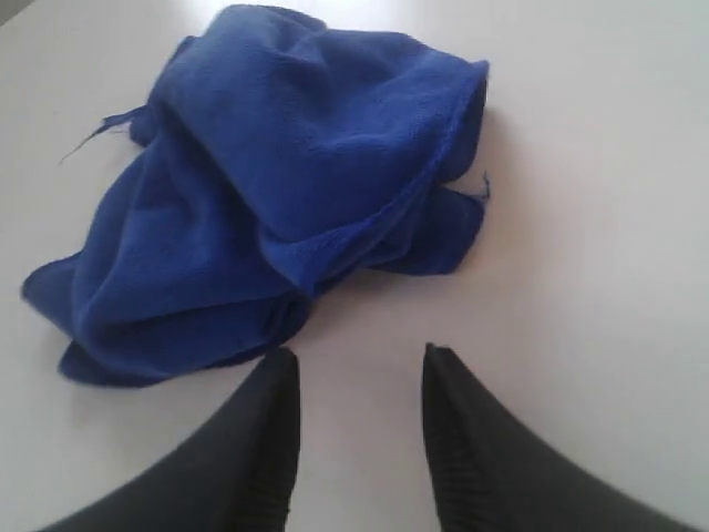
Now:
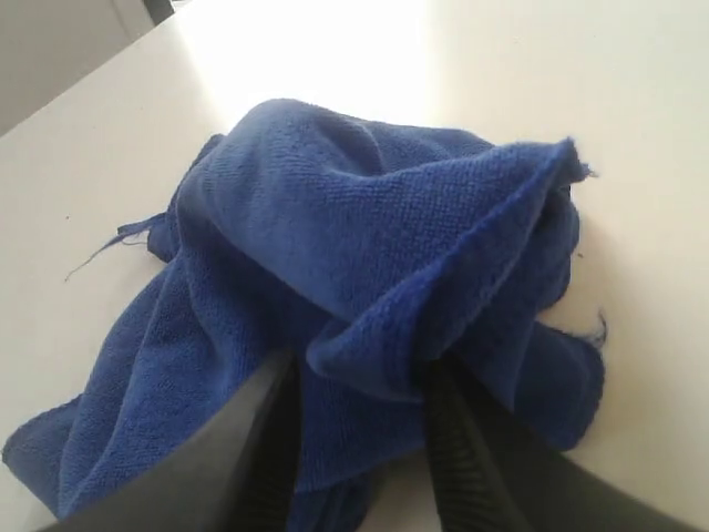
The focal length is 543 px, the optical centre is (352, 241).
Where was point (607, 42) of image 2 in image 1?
out of view
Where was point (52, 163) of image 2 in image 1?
[36, 62]
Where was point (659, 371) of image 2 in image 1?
[523, 217]
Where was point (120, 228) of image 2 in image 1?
[105, 119]
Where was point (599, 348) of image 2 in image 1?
[484, 203]
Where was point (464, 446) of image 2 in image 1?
on the gripper
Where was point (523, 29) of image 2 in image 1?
out of view
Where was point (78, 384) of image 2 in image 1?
[78, 242]
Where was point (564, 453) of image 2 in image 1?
on the gripper
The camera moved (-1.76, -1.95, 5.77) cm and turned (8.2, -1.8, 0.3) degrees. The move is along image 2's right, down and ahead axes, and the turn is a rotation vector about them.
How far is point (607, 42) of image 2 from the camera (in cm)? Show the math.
In image 1: out of view, so can't triangulate
Depth by eye ~ 34.0 cm
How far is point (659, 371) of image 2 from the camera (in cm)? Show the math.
In image 1: (523, 217)
Lens distortion: small
With the camera's turn undone = (523, 217) rotated by (-8.2, 1.8, -0.3) degrees = (543, 294)
Parallax in x = 543 - 659 = -116 px
Pixels from centre = 543 - 352 = 191 px
Depth = (focal length * move right - pixels from centre * move ahead) / parallax = (543 * (-1.76) - 191 * 5.77) / (-116) = (-955.68 - 1102.07) / (-116) = -2057.75 / (-116) = 17.7 cm
